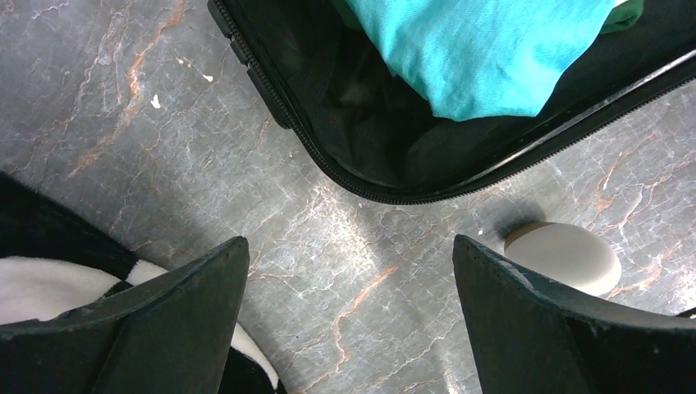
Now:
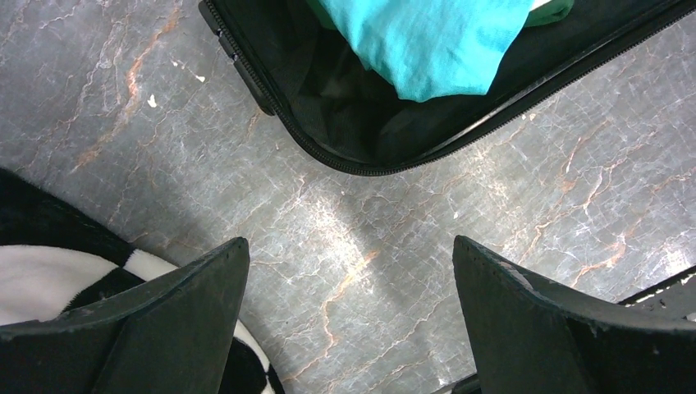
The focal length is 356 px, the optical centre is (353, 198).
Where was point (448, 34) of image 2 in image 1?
[499, 49]
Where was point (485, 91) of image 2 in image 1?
[535, 113]
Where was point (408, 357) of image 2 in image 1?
[422, 375]
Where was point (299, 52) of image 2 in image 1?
[319, 56]
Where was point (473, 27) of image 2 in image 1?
[531, 41]
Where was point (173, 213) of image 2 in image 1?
[178, 221]
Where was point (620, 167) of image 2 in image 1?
[662, 185]
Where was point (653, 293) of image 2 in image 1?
[688, 318]
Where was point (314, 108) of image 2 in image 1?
[336, 123]
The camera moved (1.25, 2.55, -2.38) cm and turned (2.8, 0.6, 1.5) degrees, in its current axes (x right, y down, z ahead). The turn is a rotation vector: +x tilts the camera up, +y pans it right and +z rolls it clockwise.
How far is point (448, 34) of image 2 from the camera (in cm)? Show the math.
Same point in image 1: (499, 49)
Lens distortion: small
With the camera's turn undone = (499, 49) rotated by (-2.8, -0.6, -1.5) degrees = (488, 66)
Shift in x = 488 - 448 = 40 px
Pixels from centre = 488 - 353 = 135 px
Depth = (focal length · move right - pixels from centre · move ahead) / shift = (356 · 1.25 - 135 · (-2.38)) / 40 = (445 - (-321.3)) / 40 = 766.3 / 40 = 19.2 cm
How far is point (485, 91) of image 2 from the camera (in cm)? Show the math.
Same point in image 1: (535, 113)
Lens distortion: small
With the camera's turn undone = (535, 113) rotated by (-2.8, -0.6, -1.5) degrees = (526, 127)
Shift in x = 526 - 485 = 41 px
Pixels from centre = 526 - 353 = 173 px
Depth = (focal length · move right - pixels from centre · move ahead) / shift = (356 · 1.25 - 173 · (-2.38)) / 41 = (445 - (-411.74)) / 41 = 856.74 / 41 = 20.9 cm
